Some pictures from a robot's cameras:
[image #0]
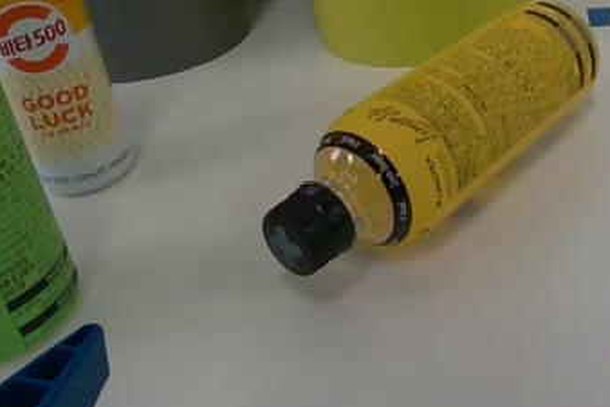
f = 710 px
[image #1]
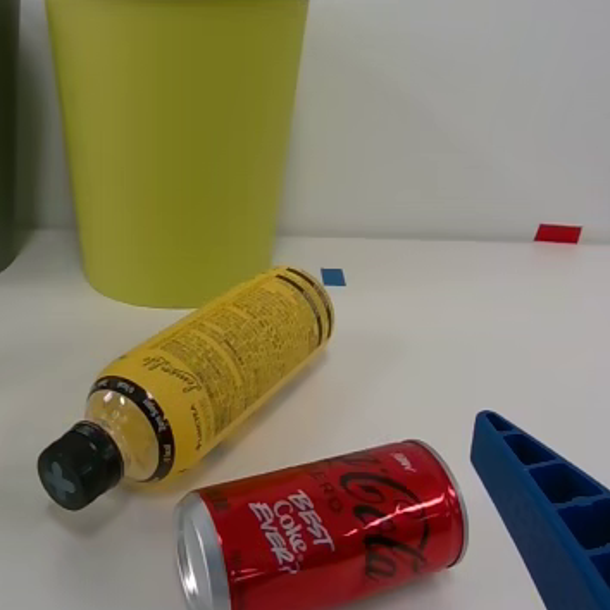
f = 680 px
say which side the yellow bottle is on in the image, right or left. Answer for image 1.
left

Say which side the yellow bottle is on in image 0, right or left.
right

